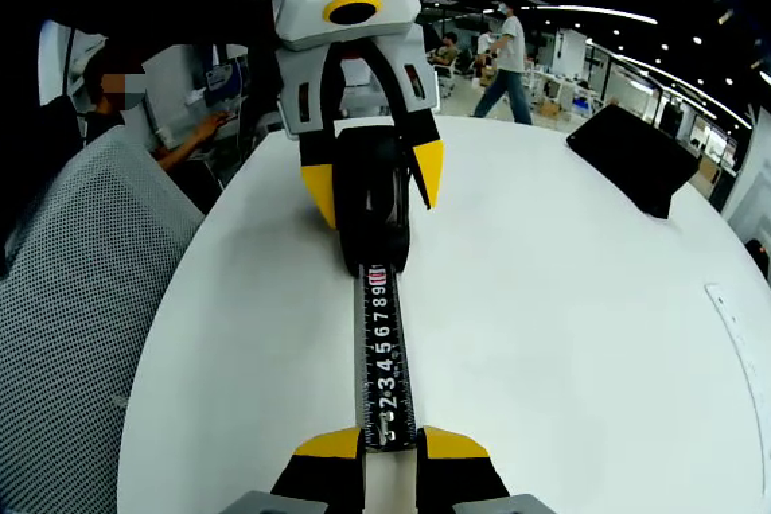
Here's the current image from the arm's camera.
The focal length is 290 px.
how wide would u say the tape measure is 0.9 inches
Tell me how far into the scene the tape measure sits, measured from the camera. 5.2 inches
